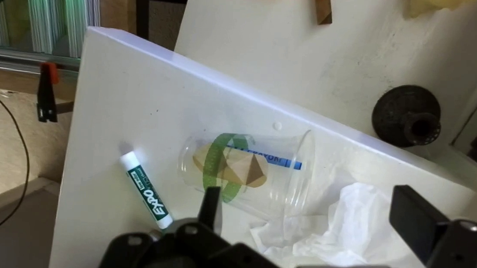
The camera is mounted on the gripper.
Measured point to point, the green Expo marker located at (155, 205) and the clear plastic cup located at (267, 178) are 0.133 meters apart.
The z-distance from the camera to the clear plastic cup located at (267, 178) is 0.308 meters.
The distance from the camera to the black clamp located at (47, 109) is 0.566 meters.
